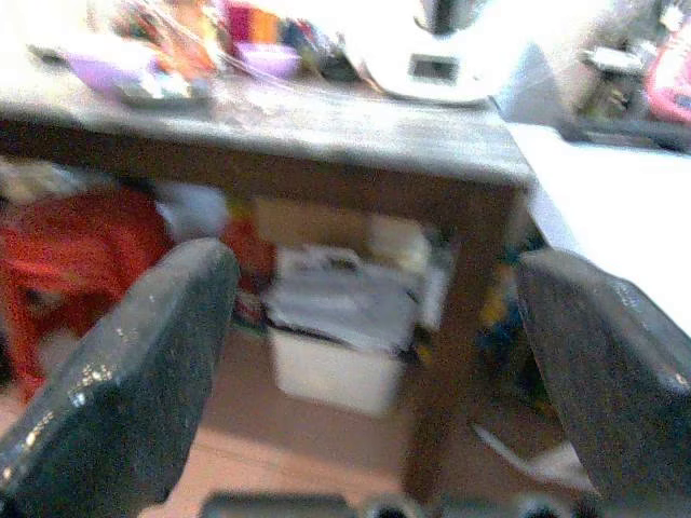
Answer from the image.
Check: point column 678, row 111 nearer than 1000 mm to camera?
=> Yes
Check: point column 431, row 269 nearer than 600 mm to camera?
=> No
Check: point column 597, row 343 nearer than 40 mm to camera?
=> No
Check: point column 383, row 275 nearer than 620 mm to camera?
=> No
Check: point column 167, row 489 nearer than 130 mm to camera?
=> Yes
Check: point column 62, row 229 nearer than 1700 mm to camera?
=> Yes
